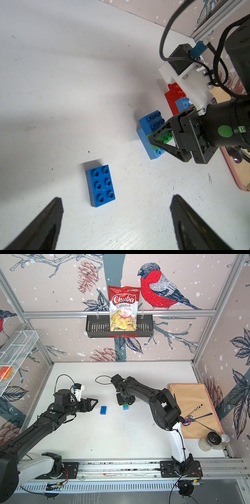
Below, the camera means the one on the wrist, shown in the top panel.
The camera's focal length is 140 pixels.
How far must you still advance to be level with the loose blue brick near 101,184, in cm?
around 8.0 cm
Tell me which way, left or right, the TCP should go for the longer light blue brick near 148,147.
right
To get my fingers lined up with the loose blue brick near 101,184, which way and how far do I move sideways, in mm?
left: 20 mm
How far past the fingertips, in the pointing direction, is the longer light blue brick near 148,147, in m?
around 0.172 m
